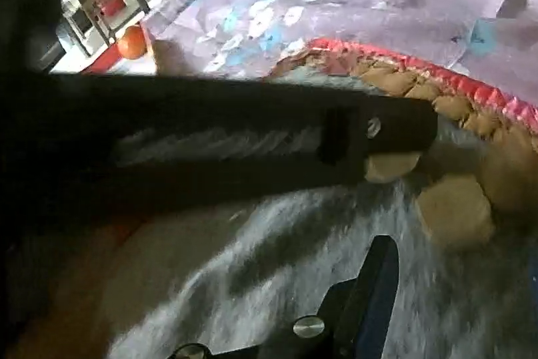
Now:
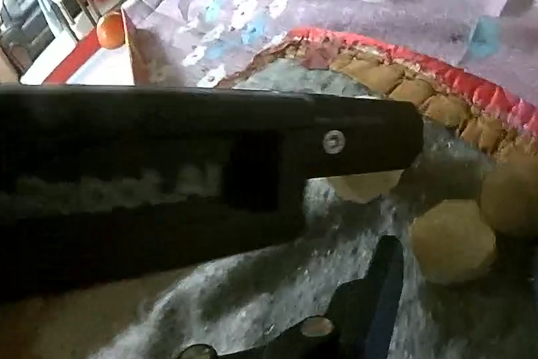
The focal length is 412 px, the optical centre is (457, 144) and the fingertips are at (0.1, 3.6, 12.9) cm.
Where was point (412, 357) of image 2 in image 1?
[418, 316]
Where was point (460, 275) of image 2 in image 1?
[461, 242]
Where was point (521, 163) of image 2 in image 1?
[514, 149]
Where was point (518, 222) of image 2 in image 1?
[514, 202]
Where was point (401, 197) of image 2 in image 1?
[410, 182]
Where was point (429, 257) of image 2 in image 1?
[434, 225]
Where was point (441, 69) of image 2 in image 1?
[447, 74]
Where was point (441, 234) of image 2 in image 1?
[445, 203]
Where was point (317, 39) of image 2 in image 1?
[336, 49]
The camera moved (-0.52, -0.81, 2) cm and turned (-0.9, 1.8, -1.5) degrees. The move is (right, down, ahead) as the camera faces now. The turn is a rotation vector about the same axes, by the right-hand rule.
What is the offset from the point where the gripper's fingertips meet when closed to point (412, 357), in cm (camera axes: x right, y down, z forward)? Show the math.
Match in image 1: (418, 316)
Lens distortion: too large to triangulate
Estimated depth ≈ 11.2 cm
Right of the camera ≈ -1.4 cm
Down from the camera ≈ 6.4 cm
From the fingertips = (right, down, depth) - fingertips = (-1.4, 6.4, 11.2) - (0.1, 3.6, 12.9) = (-1.5, 2.8, -1.7) cm
Between the fingers? no
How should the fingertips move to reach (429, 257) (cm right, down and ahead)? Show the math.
Match in image 1: (434, 225)
Lens distortion: small
Corrected for the turn = (434, 225) rotated by (0.9, -1.8, 1.5) degrees = (419, 218)
Shift in y = 218 - 257 = -39 px
Pixels from centre = 218 - 144 = 74 px
Depth = (focal length · move down - pixels from centre · move ahead) / shift = (412 · (-0.81) - 74 · 2) / (-39) = (-333.72 - 148) / (-39) = -481.72 / (-39) = 12.4 cm
Right of the camera = (x - centre x) · depth / focal length = (429 - 457) · 12.4 / 412 = -0.8 cm
Down from the camera = (y - centre y) · depth / focal length = (257 - 144) · 12.4 / 412 = 3.4 cm
From the fingertips = (right, down, depth) - fingertips = (-0.8, 3.4, 12.4) - (0.1, 3.6, 12.9) = (-0.9, -0.2, -0.5) cm
Between the fingers? yes
